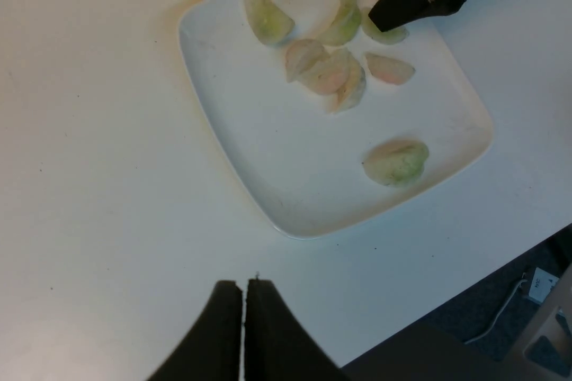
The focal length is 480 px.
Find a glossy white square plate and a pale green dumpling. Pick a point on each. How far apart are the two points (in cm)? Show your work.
Glossy white square plate: at (297, 147), depth ≈ 42.0 cm
Pale green dumpling: at (394, 167), depth ≈ 41.1 cm
Difference across the image ≈ 8.3 cm
Depth difference = 42.0 − 41.1 = 0.9 cm
Straight-line distance = √(difference across the image² + depth difference²) = √(8.3² + 0.9²) = 8.3 cm
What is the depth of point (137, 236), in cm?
38.3
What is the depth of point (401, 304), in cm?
40.3
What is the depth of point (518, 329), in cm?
143.3
